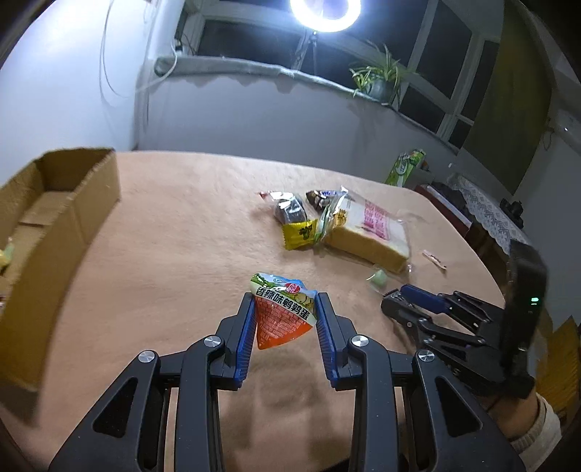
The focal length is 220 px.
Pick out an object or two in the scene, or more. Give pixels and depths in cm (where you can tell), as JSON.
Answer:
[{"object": "dark wrapped snack", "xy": [291, 209], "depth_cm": 25.1}, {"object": "green carton", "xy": [405, 169], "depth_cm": 91.1}, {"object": "chocolate bar", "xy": [321, 194], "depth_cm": 31.0}, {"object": "open cardboard box", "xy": [47, 225]}, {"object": "orange snack packet", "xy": [281, 316], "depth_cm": 10.5}, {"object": "potted plant", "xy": [380, 82], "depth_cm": 68.0}]

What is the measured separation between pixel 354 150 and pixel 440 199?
0.448 meters

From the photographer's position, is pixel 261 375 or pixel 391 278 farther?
pixel 391 278

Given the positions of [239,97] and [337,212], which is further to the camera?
[239,97]

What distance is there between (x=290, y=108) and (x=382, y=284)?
70.7cm

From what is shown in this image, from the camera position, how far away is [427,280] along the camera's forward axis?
260mm

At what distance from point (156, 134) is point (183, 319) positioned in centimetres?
76.0

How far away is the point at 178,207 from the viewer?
237 mm

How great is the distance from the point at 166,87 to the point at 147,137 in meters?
0.199

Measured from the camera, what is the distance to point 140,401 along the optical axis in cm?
4.1

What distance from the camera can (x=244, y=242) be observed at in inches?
8.84

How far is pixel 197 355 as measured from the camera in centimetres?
6.7

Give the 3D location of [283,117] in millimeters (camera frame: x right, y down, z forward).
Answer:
(-9, -446, 712)

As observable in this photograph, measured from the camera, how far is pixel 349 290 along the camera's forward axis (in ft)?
0.699

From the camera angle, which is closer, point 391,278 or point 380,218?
point 391,278

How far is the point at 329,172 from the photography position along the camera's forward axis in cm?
43.5

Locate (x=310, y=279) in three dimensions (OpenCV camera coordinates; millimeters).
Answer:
(24, 35, 211)

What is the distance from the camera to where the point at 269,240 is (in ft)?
0.779
